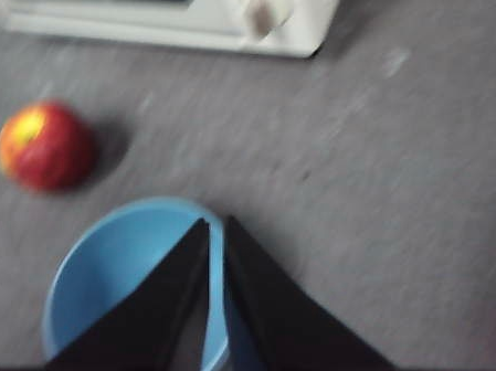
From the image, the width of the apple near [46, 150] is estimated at 2.9 inches.
